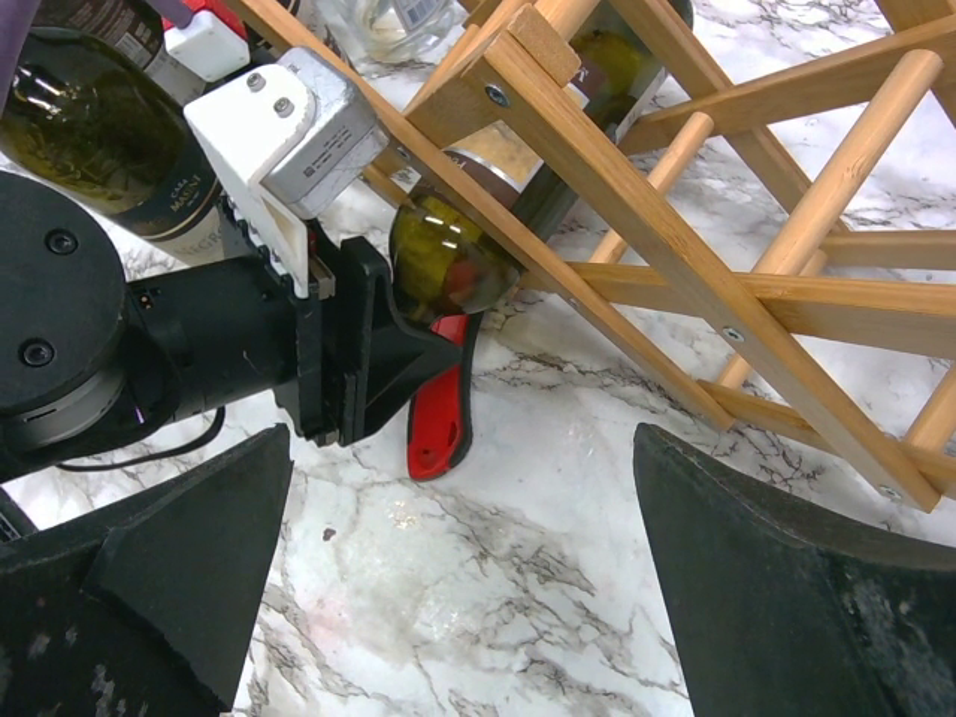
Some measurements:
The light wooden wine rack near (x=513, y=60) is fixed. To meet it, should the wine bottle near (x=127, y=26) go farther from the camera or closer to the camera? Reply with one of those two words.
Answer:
closer
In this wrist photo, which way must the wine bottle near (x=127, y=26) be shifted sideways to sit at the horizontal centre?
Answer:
right
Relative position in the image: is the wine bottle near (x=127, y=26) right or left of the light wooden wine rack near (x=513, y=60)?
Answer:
left
